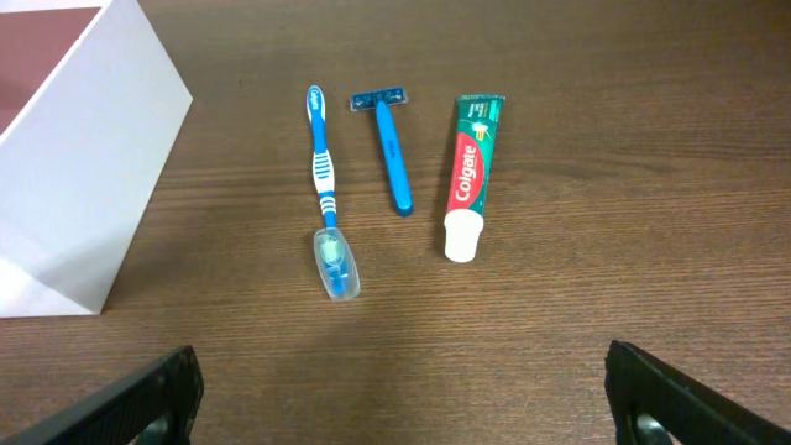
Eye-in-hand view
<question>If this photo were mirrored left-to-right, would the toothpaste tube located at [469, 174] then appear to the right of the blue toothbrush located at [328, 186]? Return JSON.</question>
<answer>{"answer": "no"}</answer>
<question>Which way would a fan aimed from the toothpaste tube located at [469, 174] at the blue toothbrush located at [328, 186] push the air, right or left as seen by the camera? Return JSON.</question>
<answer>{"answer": "left"}</answer>
